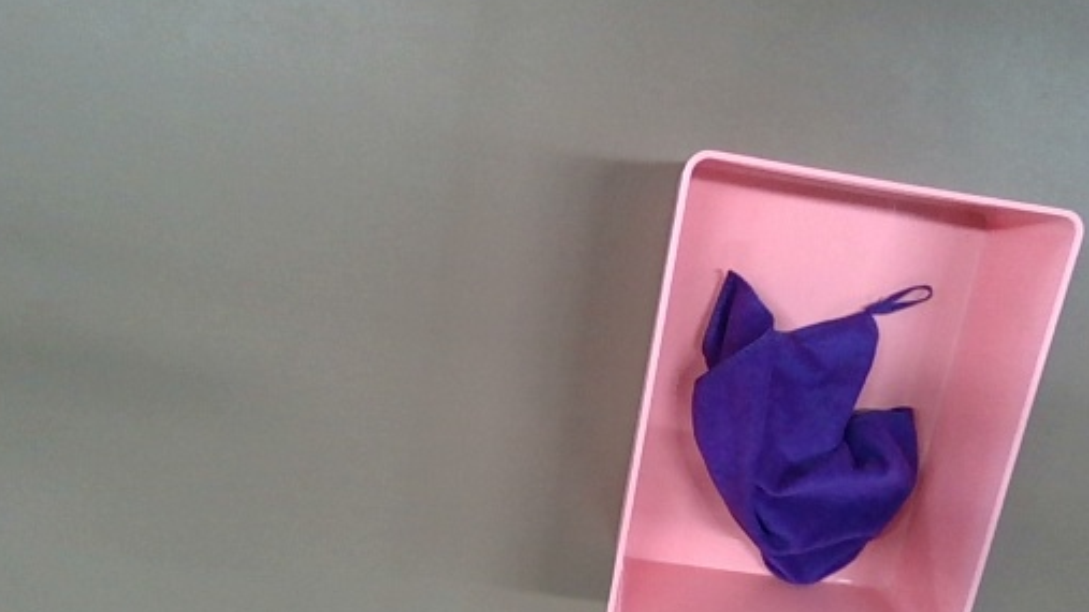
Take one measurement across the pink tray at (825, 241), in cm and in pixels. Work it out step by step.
True span ≈ 24.8 cm
Edges: (646, 392), (1014, 455)
Span in the image = √((1014 − 646)² + (455 − 392)²) = 373 px
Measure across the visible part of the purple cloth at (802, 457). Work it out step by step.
True span ≈ 19.2 cm
Edges: (792, 580), (814, 325)
Span in the image = √((814 − 792)² + (580 − 325)²) = 256 px
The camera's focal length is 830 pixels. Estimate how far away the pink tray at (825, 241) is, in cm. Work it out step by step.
Depth = focal length × true span ÷ span in the image = 830 × 24.8 ÷ 373 = 55.2 cm
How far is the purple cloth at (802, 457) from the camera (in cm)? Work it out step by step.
Depth = focal length × true span ÷ span in the image = 830 × 19.2 ÷ 256 = 62.2 cm
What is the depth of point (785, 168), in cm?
48.3
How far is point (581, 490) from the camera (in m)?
0.626
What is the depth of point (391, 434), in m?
0.610
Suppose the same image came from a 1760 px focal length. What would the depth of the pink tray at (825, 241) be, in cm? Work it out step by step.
Depth = focal length × true span ÷ span in the image = 1760 × 24.8 ÷ 373 = 117.0 cm
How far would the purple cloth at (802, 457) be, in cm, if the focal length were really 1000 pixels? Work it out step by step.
Depth = focal length × true span ÷ span in the image = 1000 × 19.2 ÷ 256 = 75.0 cm
